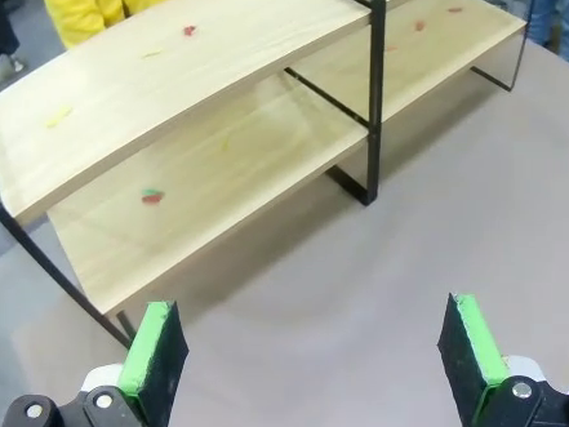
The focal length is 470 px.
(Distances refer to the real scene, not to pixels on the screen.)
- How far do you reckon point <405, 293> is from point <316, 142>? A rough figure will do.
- 24 centimeters
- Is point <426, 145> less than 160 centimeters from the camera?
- yep
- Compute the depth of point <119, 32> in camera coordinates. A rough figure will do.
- 48 centimeters
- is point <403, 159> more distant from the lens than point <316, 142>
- yep
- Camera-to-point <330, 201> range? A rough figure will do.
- 73 centimeters
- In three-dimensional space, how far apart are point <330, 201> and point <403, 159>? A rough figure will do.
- 15 centimeters
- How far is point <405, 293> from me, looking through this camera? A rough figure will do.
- 63 centimeters
